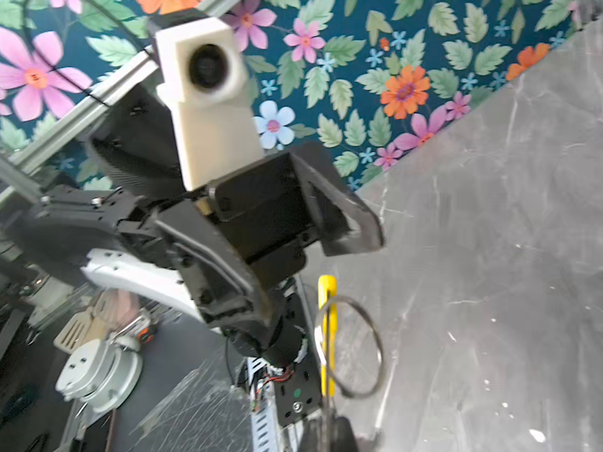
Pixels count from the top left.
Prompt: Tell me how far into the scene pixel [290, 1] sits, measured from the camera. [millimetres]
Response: I'd estimate 609 mm.

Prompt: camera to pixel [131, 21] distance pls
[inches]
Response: About 23.0 in.

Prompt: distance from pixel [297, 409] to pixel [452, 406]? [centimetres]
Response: It comes to 19.9 cm.

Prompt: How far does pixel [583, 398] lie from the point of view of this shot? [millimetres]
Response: Estimated at 321 mm.

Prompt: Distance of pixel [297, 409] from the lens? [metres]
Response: Estimated at 0.479 m.

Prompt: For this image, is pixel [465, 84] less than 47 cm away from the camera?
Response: no

